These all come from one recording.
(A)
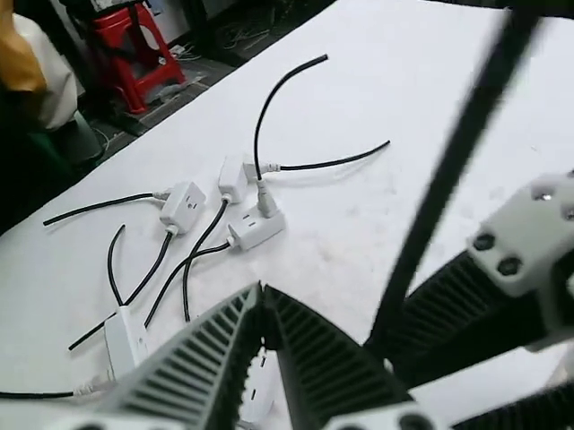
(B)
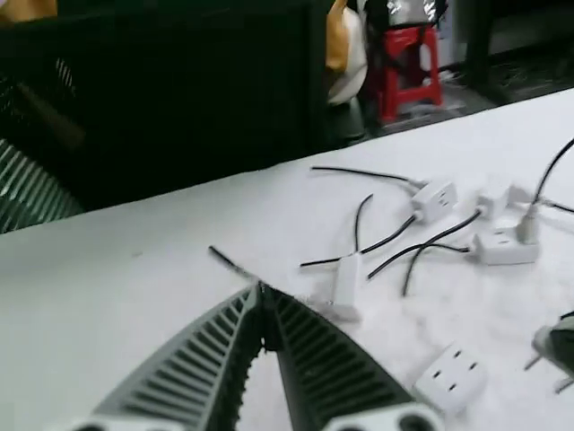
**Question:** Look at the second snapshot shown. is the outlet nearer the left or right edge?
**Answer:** right

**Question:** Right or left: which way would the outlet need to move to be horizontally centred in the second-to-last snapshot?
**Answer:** right

